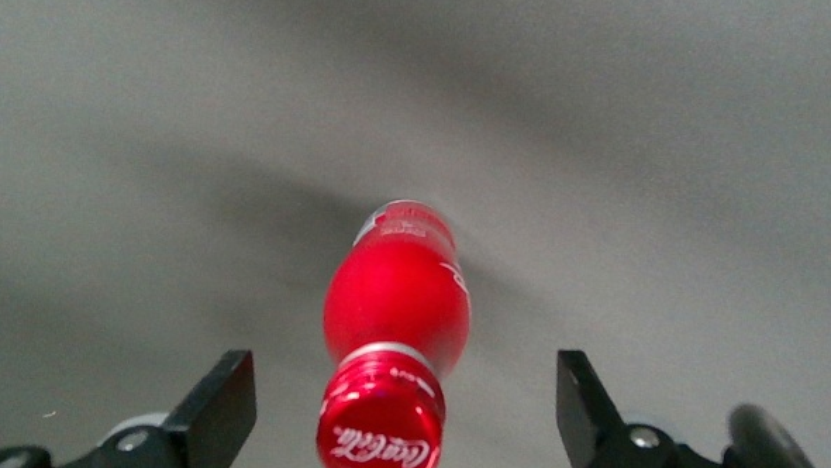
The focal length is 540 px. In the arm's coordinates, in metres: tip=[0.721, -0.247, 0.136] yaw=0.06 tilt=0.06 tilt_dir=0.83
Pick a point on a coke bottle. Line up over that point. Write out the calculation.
Coke bottle: at (393, 329)
Going straight down, the gripper lands at: (399, 362)
Gap right in the image: about -0.001 m
Gap up in the image: about 0.012 m
Image right, in the arm's axes = (cos(yaw), sin(yaw)) = (cos(0.06), sin(0.06)) = (0.998, 0.060)
Image up, in the arm's axes = (-sin(yaw), cos(yaw)) = (-0.060, 0.998)
Move = gap right * image right + gap up * image up = -0.001 * (0.998, 0.060) + 0.012 * (-0.060, 0.998) = (-0.002, 0.012) m
Goal = tip + move = (0.721, -0.247) + (-0.002, 0.012) = (0.719, -0.235) m
Distance to move = sqrt((-0.002)^2 + 0.012^2) = 0.012 m
Lined up to begin with (within 0.02 m)? 0.012 < 0.02, so yes
